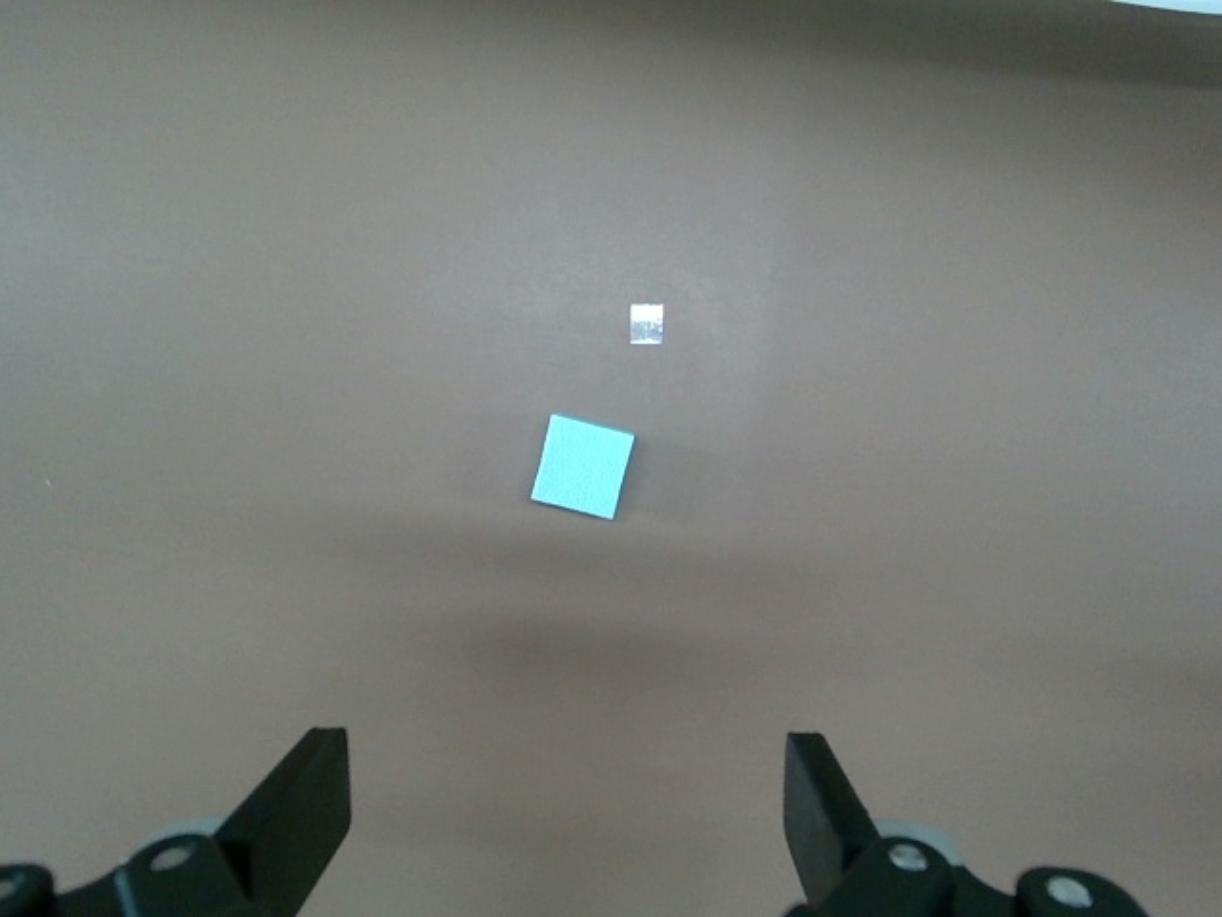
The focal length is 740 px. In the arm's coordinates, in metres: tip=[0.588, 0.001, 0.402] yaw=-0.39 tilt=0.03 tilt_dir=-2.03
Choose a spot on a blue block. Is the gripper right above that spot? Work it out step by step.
Blue block: pixel (583, 463)
Spot straight below the gripper: (603, 497)
Gap right in the picture: about -0.014 m
Gap up in the picture: about 0.023 m
Picture right, in the arm's axes = (cos(yaw), sin(yaw)) = (cos(-0.39), sin(-0.39)) = (0.925, -0.380)
Picture up, in the arm's axes = (-sin(yaw), cos(yaw)) = (0.380, 0.925)
Move = gap right * picture right + gap up * picture up = -0.014 * (0.925, -0.380) + 0.023 * (0.380, 0.925) = (-0.004, 0.027) m
Goal = tip + move = (0.588, 0.001) + (-0.004, 0.027) = (0.584, 0.028) m
Distance to move = sqrt((-0.004)^2 + 0.027^2) = 0.027 m
Lined up (within 0.02 m)? 0.027 >= 0.02, so no
